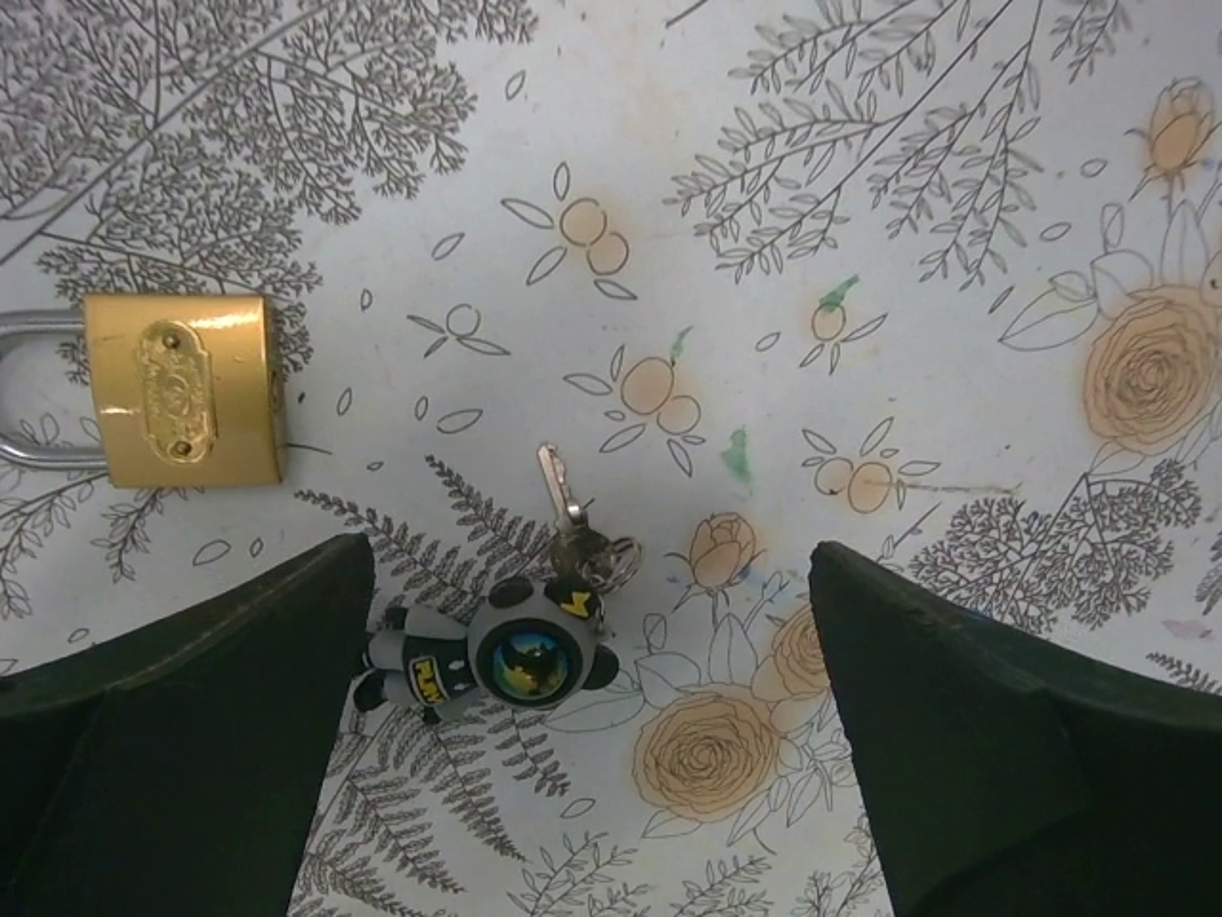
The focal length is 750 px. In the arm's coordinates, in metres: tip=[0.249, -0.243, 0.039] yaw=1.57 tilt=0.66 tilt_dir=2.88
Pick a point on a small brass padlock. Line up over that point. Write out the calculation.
Small brass padlock: pixel (184, 367)
Spot straight below the gripper: (572, 523)
Gap right in the image: about -0.073 m
Gap up in the image: about 0.038 m
Image right, in the arm's axes = (cos(yaw), sin(yaw)) = (cos(1.57), sin(1.57)) = (0.001, 1.000)
Image up, in the arm's axes = (-sin(yaw), cos(yaw)) = (-1.000, 0.001)
Move = gap right * image right + gap up * image up = -0.073 * (0.001, 1.000) + 0.038 * (-1.000, 0.001) = (-0.038, -0.073) m
Goal = tip + move = (0.249, -0.243) + (-0.038, -0.073) = (0.211, -0.316) m
Length of the move = sqrt((-0.038)^2 + (-0.073)^2) = 0.082 m
Lined up already (within 0.02 m)? 0.082 >= 0.02, so no
